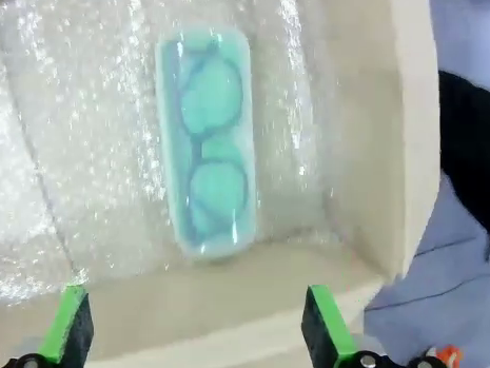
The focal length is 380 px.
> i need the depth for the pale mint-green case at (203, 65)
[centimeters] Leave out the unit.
23.0
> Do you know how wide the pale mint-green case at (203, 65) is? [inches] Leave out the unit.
2.3
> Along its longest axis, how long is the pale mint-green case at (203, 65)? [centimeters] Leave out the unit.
15.3
